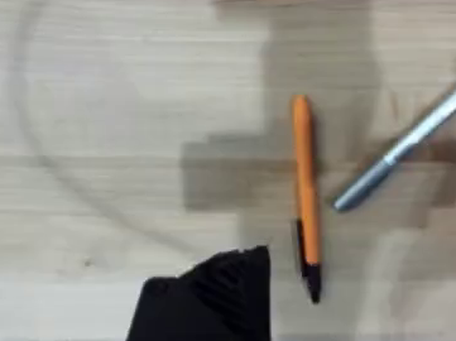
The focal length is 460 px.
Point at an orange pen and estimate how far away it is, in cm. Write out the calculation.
Location: (308, 239)
Endpoints: (299, 95), (312, 300)
Apparent size = sqrt((312 - 299)^2 + (300 - 95)^2) = 205 px
True size: about 14.5 cm
Distance = focal length * true size / apparent size = 460 * 14.5 / 205 = 32.5 cm
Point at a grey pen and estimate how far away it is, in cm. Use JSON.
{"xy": [370, 178], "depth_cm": 30.3}
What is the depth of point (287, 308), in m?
0.346
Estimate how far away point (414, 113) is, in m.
0.300
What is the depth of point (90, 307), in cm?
33.3
